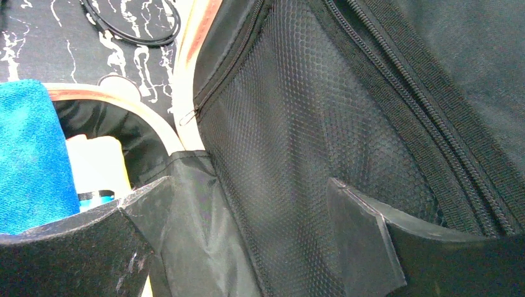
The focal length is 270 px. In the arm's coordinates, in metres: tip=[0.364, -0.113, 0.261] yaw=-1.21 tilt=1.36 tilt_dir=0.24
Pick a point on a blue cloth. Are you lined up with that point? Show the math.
Blue cloth: at (39, 198)
Going straight down, the gripper lands at: (180, 226)
Offset right in the picture ≈ -0.110 m
Offset up in the picture ≈ 0.005 m
Picture right, in the arm's axes = (cos(yaw), sin(yaw)) = (cos(-1.21), sin(-1.21)) = (0.353, -0.936)
Picture up, in the arm's axes = (-sin(yaw), cos(yaw)) = (0.936, 0.353)
Move = offset right × picture right + offset up × picture up = -0.110 × (0.353, -0.936) + 0.005 × (0.936, 0.353) = (-0.034, 0.105) m
Target = tip + move = (0.364, -0.113) + (-0.034, 0.105) = (0.330, -0.008) m
Length of the move = √((-0.034)² + 0.105²) = 0.110 m
Lined up (within 0.02 m)? 0.110 ≥ 0.02, so no
